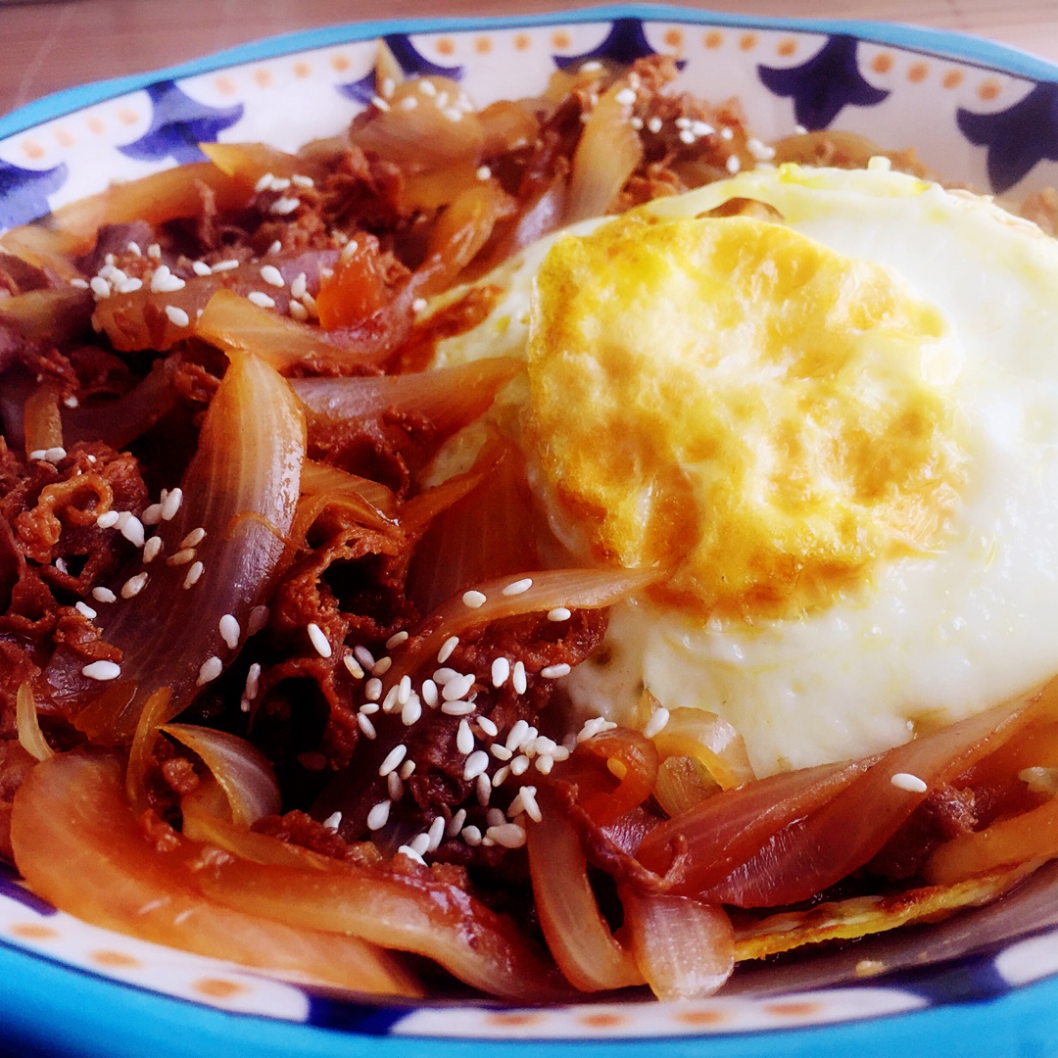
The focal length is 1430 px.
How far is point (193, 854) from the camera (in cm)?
14.9
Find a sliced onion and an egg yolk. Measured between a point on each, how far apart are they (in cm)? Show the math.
Sliced onion: at (161, 883), depth ≈ 14.7 cm
Egg yolk: at (739, 410), depth ≈ 16.3 cm
Offset in the image plane ≈ 7.9 cm
Depth offset = 16.3 - 14.7 = 1.6 cm
Total distance = sqrt(offset in the image plane^2 + depth offset^2) = sqrt(7.9^2 + 1.6^2) = 8.1 cm
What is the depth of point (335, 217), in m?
0.230
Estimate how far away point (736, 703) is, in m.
0.160
